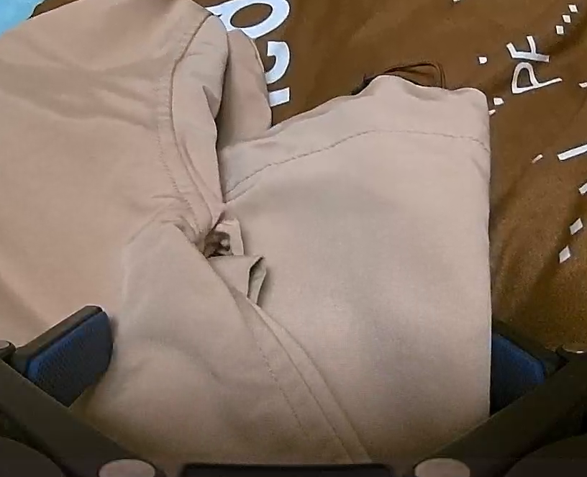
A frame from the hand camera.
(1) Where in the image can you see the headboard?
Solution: I don't see a headboard.
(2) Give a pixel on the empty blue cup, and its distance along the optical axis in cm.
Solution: This image doesn't seem to have an empty blue cup in it.
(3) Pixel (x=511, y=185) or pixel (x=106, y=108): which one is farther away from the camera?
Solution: pixel (x=106, y=108)
